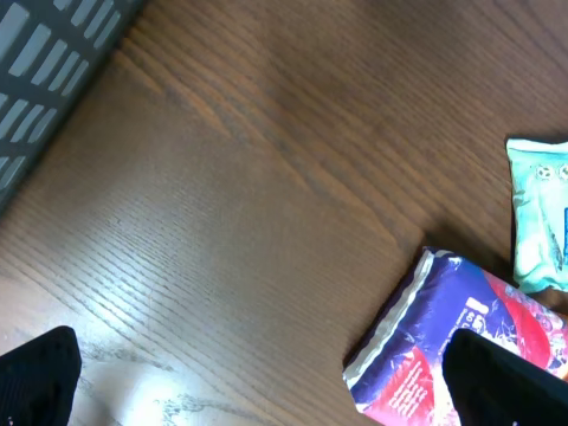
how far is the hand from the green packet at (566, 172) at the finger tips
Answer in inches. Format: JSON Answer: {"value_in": 12.9}
